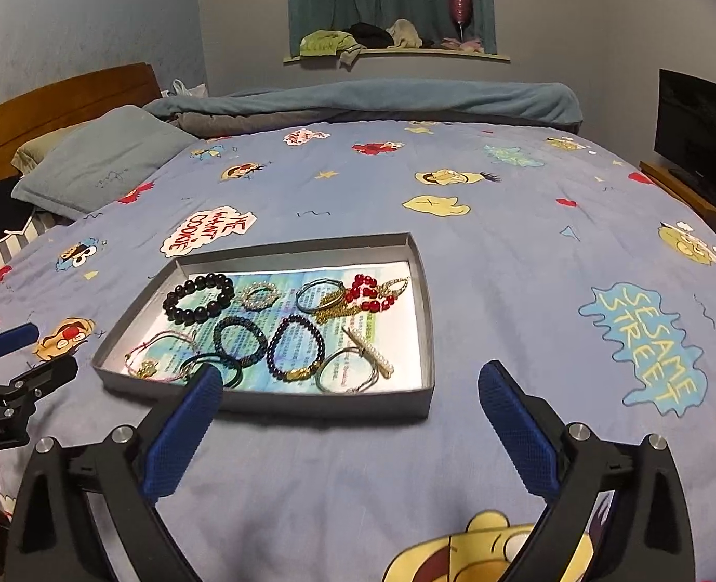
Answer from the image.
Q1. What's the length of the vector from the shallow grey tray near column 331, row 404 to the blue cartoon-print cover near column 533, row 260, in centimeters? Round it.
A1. Looks like 27 cm.

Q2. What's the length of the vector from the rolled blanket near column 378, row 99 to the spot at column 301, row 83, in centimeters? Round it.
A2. Looks like 131 cm.

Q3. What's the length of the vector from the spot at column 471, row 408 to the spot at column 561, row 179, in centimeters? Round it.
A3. Looks like 56 cm.

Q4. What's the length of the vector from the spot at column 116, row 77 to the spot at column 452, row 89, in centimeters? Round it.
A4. Looks like 163 cm.

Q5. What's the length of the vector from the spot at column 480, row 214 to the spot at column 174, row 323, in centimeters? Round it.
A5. Looks like 41 cm.

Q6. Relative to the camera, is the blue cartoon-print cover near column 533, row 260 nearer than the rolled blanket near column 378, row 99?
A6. yes

